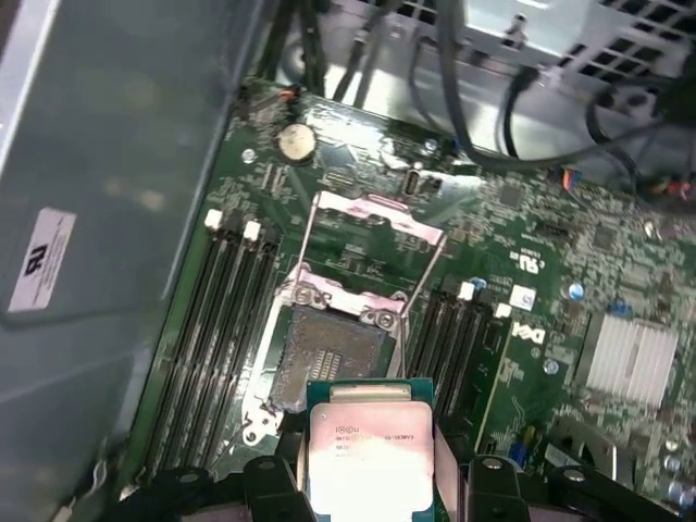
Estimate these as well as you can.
Q: How far does the surface at (54, 159) lie from the point of view of this shot in centimeters? Spell it out.
A: twelve centimetres
Q: How far does the flat square silver-topped cpu at pixel (370, 451) lie from the point of view of this shot in centimeters? Spell it out.
A: fourteen centimetres
Q: How far does the open black square socket at pixel (332, 353) lie from the point of view of this shot in centimeters? Spell it out.
A: twenty-four centimetres
Q: How far does the surface at (91, 178) lie from the point of view of this shot in centimeters? Spell it out.
A: fourteen centimetres
Q: How far does the surface at (552, 274) lie from the point of view of this shot in centimeters? Spell it out.
A: twenty-five centimetres
Q: How far does the surface at (680, 219) lie from the point of view of this shot in centimeters? Spell it out.
A: twenty-five centimetres
Q: Determine the distance from the flat square silver-topped cpu at pixel (370, 451) to the open black square socket at pixel (332, 353). Answer in centimeters. Spell it out.
A: ten centimetres
